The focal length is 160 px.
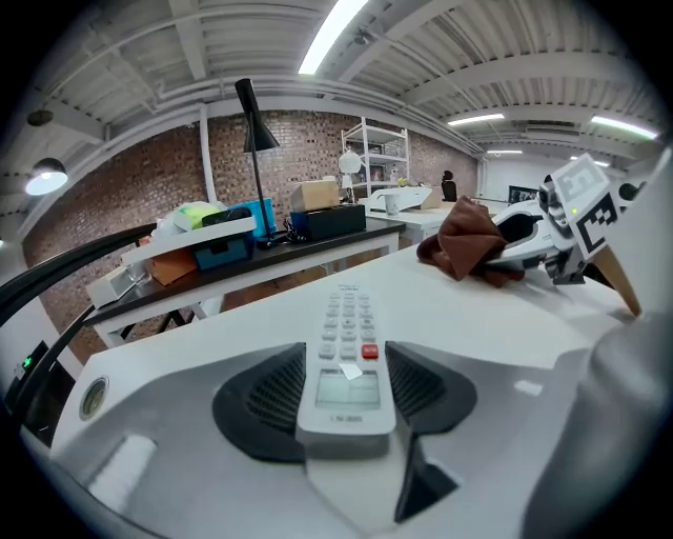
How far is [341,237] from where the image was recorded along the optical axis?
1.520 feet

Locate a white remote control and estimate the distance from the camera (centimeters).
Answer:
(347, 363), 8.2 centimeters

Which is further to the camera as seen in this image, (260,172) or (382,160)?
(382,160)

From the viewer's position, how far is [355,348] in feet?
0.294

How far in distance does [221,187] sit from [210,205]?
2.065 m

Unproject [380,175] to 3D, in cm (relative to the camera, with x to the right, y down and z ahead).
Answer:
(77.7, -176.2, 280.7)

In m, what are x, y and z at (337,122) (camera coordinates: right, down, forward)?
(-0.052, -2.410, 2.145)

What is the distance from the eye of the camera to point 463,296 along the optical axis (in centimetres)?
15.8

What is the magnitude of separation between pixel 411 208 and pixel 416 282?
2.884 ft

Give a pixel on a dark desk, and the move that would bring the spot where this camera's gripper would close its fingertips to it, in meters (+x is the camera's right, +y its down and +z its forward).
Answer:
(264, 254), offset (-0.211, -0.085, 0.293)

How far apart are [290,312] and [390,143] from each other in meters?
3.675

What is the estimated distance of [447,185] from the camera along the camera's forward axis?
91.94 inches

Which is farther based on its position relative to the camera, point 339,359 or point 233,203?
point 233,203

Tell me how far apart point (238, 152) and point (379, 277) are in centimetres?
264.2

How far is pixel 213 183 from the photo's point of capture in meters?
1.712

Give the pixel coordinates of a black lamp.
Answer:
[253,117]

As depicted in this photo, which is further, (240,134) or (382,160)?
(382,160)

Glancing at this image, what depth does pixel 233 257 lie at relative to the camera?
0.365m

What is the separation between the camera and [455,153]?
3.800 metres

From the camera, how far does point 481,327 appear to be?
11.3cm
